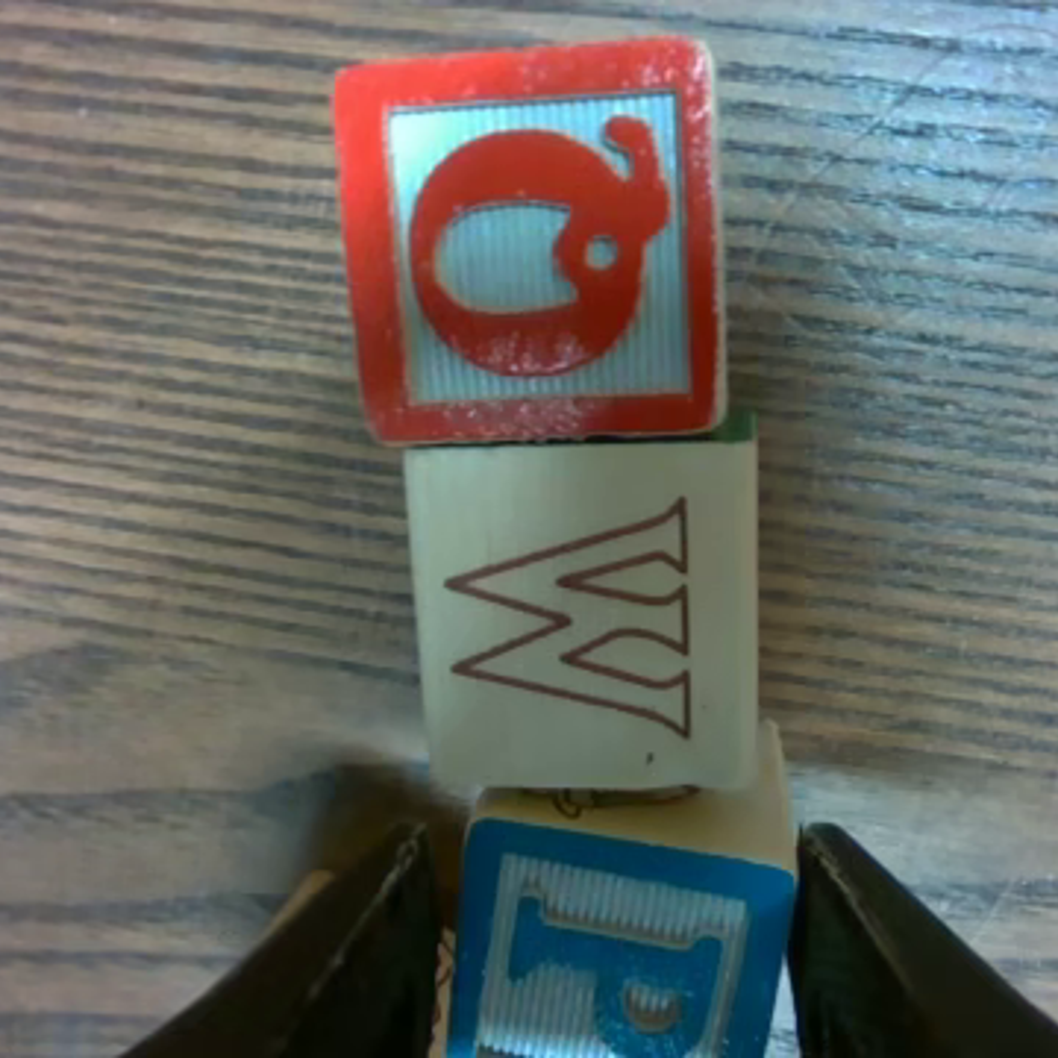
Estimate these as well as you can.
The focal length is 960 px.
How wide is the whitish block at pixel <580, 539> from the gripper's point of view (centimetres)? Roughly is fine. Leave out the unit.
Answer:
3
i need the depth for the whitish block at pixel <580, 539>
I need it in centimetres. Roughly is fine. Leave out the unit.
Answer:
8
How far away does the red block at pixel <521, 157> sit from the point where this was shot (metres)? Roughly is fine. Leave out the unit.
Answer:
0.07
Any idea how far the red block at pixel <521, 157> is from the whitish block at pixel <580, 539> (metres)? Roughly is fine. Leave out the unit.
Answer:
0.03
